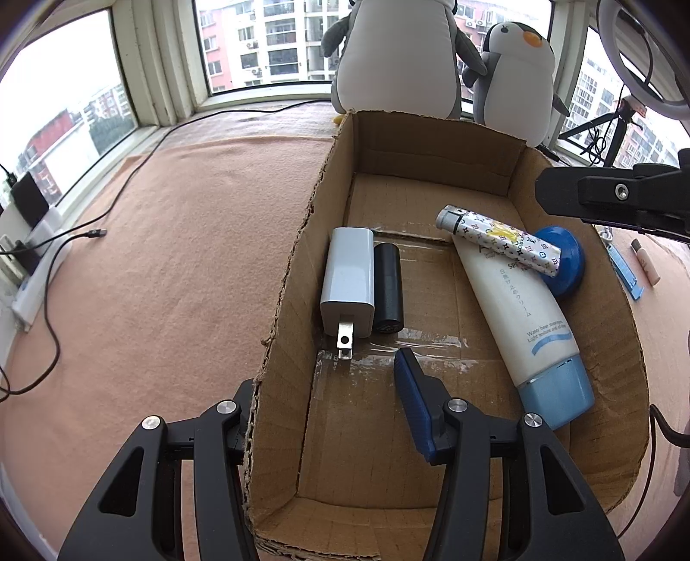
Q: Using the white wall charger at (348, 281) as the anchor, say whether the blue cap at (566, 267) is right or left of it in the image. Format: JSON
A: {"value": "right"}
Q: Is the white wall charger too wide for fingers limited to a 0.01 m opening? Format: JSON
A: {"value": true}
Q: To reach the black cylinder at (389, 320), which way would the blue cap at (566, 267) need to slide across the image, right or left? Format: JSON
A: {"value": "left"}
